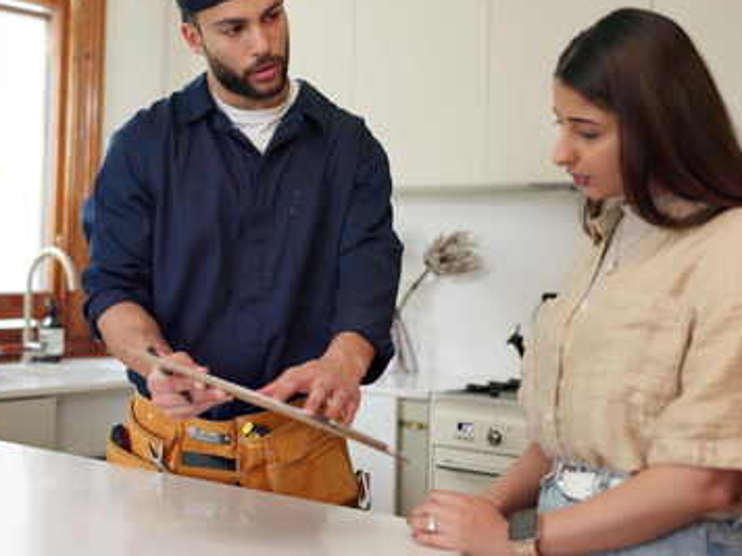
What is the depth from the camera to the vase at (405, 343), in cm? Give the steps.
Edge pixels: (398, 311), (408, 375)
True size across the line of sight ≈ 21.7 cm
Size in the image = √((408 − 398)² + (375 − 311)²) = 65 px
Focal length ≈ 1200 px
Depth = focal length × true size ÷ size in the image = 1200 × 21.7 ÷ 65 = 400.6 cm
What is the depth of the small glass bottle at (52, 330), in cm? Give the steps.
Edge pixels: (50, 300), (55, 360)
True size across the line of sight ≈ 20.3 cm
Size in the image = √((55 − 50)² + (360 − 300)²) = 60 px
Depth = focal length × true size ÷ size in the image = 1200 × 20.3 ÷ 60 = 406.0 cm
